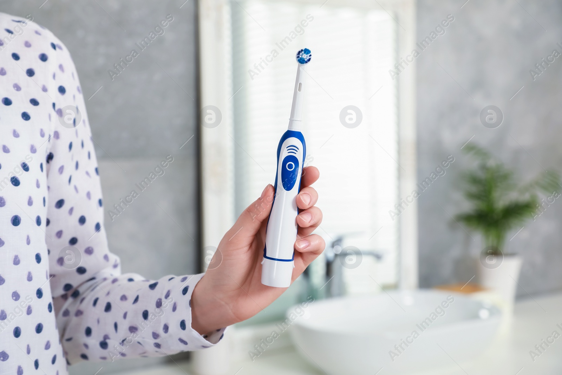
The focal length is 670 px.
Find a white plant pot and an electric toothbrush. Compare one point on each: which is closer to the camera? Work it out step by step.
White plant pot: pixel (502, 277), depth ≈ 145.2 cm
Electric toothbrush: pixel (286, 192), depth ≈ 65.0 cm
Compare the depths: 65.0 < 145.2
Closer: electric toothbrush
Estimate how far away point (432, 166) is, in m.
1.506
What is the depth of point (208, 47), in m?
1.155
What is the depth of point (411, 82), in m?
1.419
